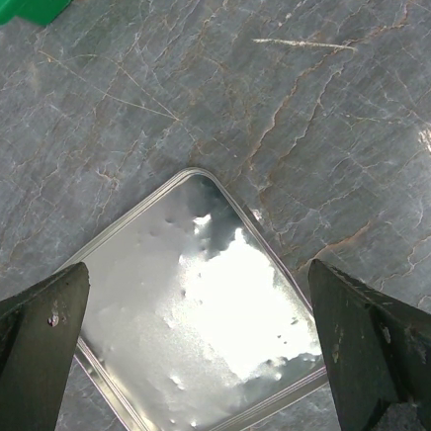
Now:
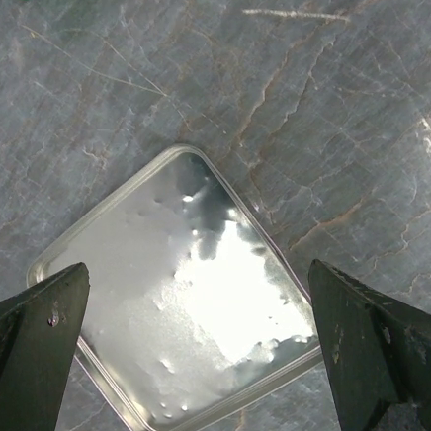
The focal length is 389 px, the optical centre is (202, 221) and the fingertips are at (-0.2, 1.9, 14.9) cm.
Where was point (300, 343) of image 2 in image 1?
[307, 362]
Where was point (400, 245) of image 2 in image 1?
[407, 267]
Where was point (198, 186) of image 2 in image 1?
[209, 207]
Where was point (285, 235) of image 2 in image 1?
[294, 256]
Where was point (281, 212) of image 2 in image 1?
[289, 233]
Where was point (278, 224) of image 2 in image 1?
[287, 246]
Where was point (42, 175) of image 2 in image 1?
[55, 195]
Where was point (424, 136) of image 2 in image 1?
[429, 162]
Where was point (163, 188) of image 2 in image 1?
[174, 209]
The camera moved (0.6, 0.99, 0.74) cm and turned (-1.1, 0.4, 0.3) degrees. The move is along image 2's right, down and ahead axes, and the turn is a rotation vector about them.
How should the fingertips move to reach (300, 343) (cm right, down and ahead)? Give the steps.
In image 1: (307, 362)
Lens distortion: small
Without the rotation = (307, 362) rotated by (1.1, -0.4, -0.3) degrees = (304, 353)
Shift in y = 353 − 343 = 10 px
Pixels from centre = 353 − 221 = 132 px
Depth = (focal length × move down − pixels from centre × move ahead) / shift = (389 × 0.99 − 132 × 0.74) / 10 = (385.11 − 97.68) / 10 = 287.43 / 10 = 28.7 cm
Right of the camera = (x − centre x) × depth / focal length = (300 − 202) × 28.7 / 389 = 7.2 cm
Down from the camera = (y − centre y) × depth / focal length = (343 − 221) × 28.7 / 389 = 9.0 cm
Offset = (right, down, depth) − fingertips = (7.2, 9.0, 28.7) − (-0.2, 1.9, 14.9) = (7.4, 7.1, 13.8) cm
Would the fingertips close on that exact spot? no
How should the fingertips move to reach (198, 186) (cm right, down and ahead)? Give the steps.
In image 1: (209, 207)
Lens distortion: small, but the parallax is too slight for a reliable depth
Depth ≈ 28.1 cm
Right of the camera = (x − centre x) × depth / focal length = (198 − 202) × 28.1 / 389 = -0.3 cm
Down from the camera = (y − centre y) × depth / focal length = (186 − 221) × 28.1 / 389 = -2.5 cm
Offset = (right, down, depth) − fingertips = (-0.3, -2.5, 28.1) − (-0.2, 1.9, 14.9) = (-0.1, -4.4, 13.2) cm
Would the fingertips close on that exact spot? no
